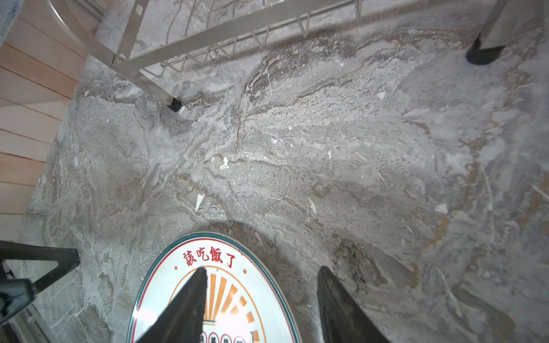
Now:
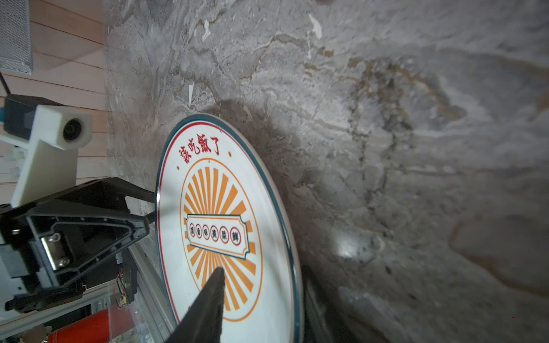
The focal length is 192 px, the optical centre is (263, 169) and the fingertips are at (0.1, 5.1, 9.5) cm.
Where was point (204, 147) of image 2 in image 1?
[215, 257]
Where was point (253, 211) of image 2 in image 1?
[261, 323]
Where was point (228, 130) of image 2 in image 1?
[249, 255]
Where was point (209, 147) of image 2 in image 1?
[221, 258]
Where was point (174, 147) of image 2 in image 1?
[179, 250]
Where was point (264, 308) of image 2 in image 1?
out of view
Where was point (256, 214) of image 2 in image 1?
[265, 326]
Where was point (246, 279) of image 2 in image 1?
out of view
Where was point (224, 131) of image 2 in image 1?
[245, 255]
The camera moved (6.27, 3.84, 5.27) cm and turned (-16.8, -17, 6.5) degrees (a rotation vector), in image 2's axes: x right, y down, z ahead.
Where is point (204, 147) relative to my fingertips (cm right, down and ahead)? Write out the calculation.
In image 1: (215, 257)
Lens distortion: small
Without the rotation = (215, 257) rotated by (16.8, 17, -6.5) degrees = (281, 195)
Disparity in x = 281 − 204 = 77 px
Pixels from centre = 281 − 263 = 18 px
Depth = (focal length × move right − pixels from centre × move ahead) / disparity = (192 × 6.27 − 18 × 5.27) / 77 = (1203.84 − 94.86) / 77 = 1108.98 / 77 = 14.4 cm
Right of the camera ≈ -4.4 cm
Down from the camera ≈ -1.5 cm
Offset = (right, down, depth) − fingertips = (-4.4, -1.5, 14.4) − (0.1, 5.1, 9.5) = (-4.5, -6.6, 4.9) cm
Would the fingertips close on that exact spot? no
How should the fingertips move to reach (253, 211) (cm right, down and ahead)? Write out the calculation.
In image 1: (261, 323)
Lens distortion: small
Without the rotation = (261, 323) rotated by (16.8, 17, -6.5) degrees = (328, 248)
Disparity in x = 328 − 253 = 75 px
Pixels from centre = 328 − 263 = 65 px
Depth = (focal length × move right − pixels from centre × move ahead) / disparity = (192 × 6.27 − 65 × 5.27) / 75 = (1203.84 − 342.55) / 75 = 861.29 / 75 = 11.5 cm
Right of the camera = (x − centre x) × depth / focal length = (253 − 263) × 11.5 / 192 = -0.6 cm
Down from the camera = (y − centre y) × depth / focal length = (211 − 169) × 11.5 / 192 = 2.5 cm
Offset = (right, down, depth) − fingertips = (-0.6, 2.5, 11.5) − (0.1, 5.1, 9.5) = (-0.7, -2.6, 2.0) cm
Would the fingertips close on that exact spot? no
